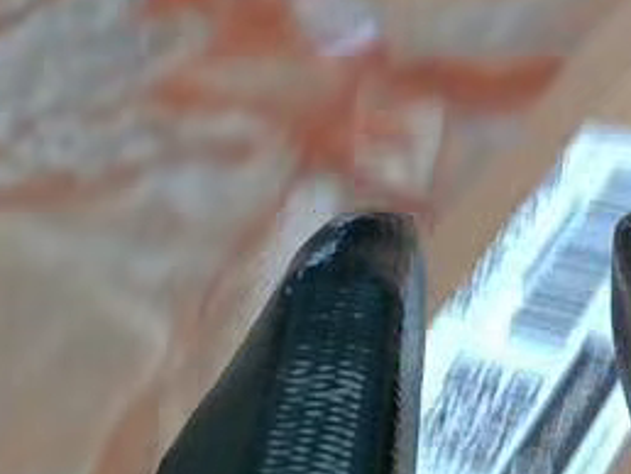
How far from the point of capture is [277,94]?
1.218 feet

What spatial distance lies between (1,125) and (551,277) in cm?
31.8

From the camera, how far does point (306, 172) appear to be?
31.9cm

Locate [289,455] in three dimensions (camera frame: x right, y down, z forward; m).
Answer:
(-0.001, 0.013, 0.062)

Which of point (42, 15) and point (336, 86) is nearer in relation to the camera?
point (336, 86)

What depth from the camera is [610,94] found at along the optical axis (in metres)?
0.265

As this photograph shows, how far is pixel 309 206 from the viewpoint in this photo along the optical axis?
0.996 ft

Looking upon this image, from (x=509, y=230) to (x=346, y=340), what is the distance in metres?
0.175

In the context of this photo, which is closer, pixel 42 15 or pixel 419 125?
pixel 419 125

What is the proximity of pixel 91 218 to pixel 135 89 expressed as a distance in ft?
0.307

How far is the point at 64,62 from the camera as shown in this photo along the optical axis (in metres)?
0.494

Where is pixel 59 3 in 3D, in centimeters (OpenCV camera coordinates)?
(-14.3, -13.3, 57.1)

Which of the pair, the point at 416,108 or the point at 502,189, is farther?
the point at 416,108

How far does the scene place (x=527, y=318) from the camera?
0.213m

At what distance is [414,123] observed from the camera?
0.315m

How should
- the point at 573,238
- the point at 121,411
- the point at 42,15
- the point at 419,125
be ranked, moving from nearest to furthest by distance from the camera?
the point at 573,238 → the point at 121,411 → the point at 419,125 → the point at 42,15

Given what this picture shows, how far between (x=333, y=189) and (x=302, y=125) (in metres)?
0.048

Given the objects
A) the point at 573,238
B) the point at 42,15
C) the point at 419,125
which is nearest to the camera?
the point at 573,238

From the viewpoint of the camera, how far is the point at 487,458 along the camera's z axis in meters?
0.188

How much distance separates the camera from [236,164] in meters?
0.343

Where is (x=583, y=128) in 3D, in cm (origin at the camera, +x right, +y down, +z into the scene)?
(7.2, -2.9, 26.0)

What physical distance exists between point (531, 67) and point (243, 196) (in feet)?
0.334

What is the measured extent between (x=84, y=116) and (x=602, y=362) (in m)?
0.295
